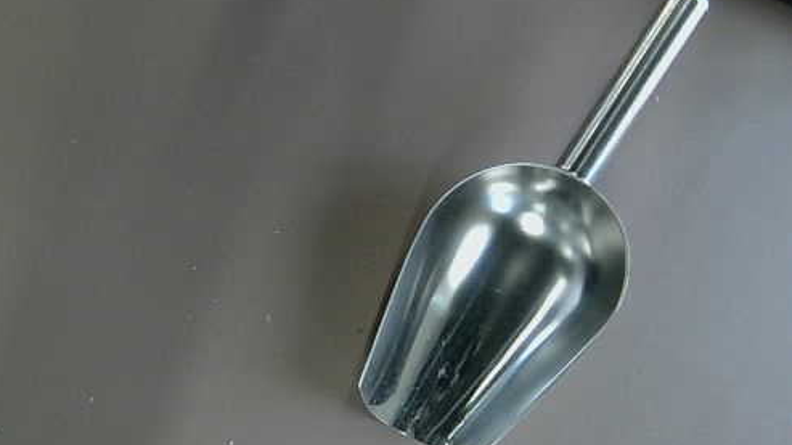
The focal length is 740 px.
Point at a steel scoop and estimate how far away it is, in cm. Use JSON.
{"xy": [513, 278], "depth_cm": 35.1}
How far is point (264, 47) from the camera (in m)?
0.362
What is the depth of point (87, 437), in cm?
36.0
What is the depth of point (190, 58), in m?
0.360
